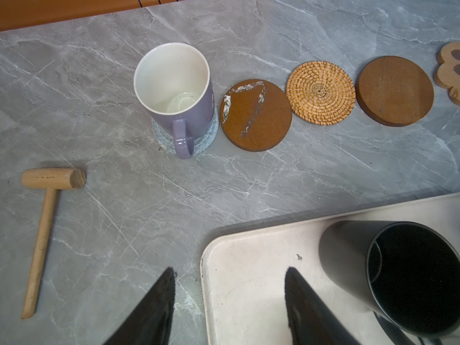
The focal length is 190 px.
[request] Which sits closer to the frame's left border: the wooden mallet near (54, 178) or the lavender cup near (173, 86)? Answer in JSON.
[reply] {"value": "the wooden mallet"}
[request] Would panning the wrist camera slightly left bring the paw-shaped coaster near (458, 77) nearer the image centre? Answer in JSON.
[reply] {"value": "no"}
